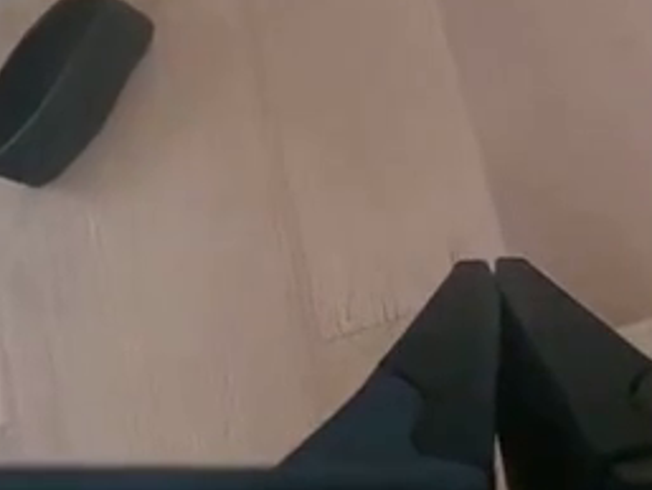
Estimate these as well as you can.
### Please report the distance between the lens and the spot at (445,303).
About 93 mm.

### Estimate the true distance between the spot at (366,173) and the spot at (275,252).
About 29 mm.

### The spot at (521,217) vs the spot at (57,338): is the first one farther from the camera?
No.

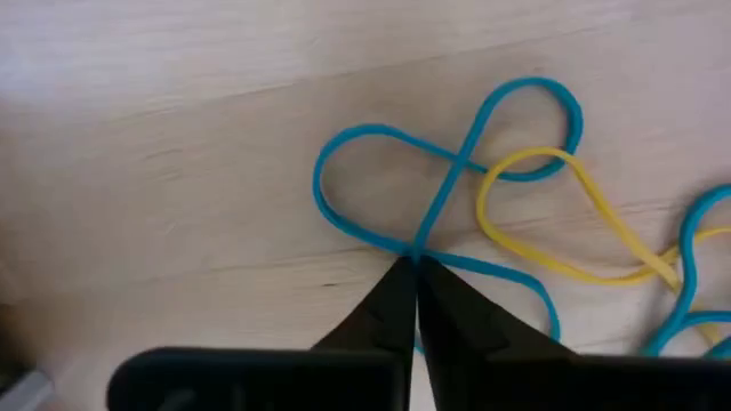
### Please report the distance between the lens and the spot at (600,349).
About 117 mm.

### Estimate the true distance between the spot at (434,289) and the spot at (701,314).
About 90 mm.

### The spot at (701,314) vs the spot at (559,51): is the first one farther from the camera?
Yes.

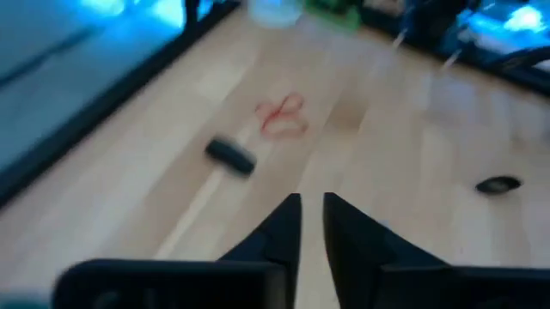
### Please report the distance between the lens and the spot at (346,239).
About 75 mm.

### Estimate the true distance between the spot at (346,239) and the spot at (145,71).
About 385 mm.

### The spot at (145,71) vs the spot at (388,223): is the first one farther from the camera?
Yes.

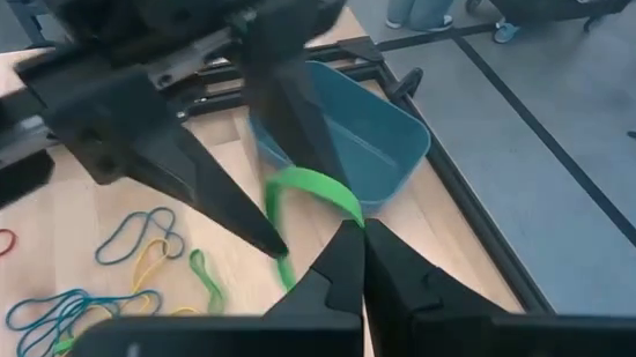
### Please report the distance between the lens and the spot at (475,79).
About 1869 mm.

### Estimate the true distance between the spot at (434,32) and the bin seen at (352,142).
About 1740 mm.

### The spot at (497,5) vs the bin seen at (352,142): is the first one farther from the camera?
Yes.

